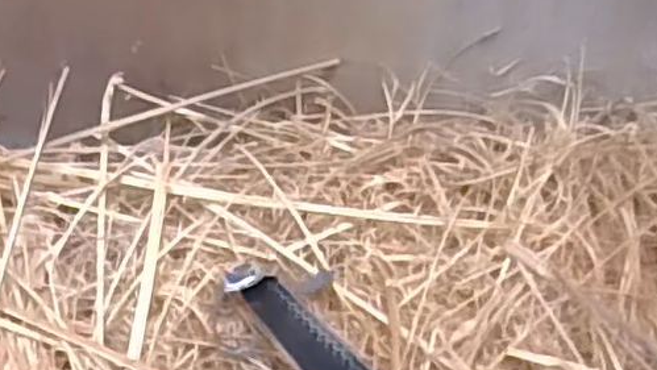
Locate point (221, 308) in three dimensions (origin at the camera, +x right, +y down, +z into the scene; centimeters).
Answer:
(-9.3, 10.7, 70.5)

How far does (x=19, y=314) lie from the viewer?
0.694m

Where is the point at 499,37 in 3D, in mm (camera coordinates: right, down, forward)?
(146, -129, 786)

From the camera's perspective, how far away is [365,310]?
0.703 meters

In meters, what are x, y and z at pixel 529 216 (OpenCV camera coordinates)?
(0.163, 0.028, 0.730)

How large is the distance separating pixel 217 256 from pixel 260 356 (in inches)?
3.71

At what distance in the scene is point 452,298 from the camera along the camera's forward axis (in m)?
0.721

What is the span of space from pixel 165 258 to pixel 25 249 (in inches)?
5.85

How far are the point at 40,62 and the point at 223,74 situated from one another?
188mm

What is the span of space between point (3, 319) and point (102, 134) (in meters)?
0.203

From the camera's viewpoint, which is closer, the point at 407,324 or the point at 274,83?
the point at 407,324

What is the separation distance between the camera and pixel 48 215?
77.7 cm

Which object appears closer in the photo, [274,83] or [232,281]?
[232,281]

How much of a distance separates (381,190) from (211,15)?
22.8 cm

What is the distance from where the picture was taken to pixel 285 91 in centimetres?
83.1

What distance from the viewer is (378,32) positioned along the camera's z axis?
78.7cm

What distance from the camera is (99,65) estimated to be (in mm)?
814

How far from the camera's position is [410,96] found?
2.677ft

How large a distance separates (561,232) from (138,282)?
35.7 cm

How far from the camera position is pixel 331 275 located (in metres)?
0.711
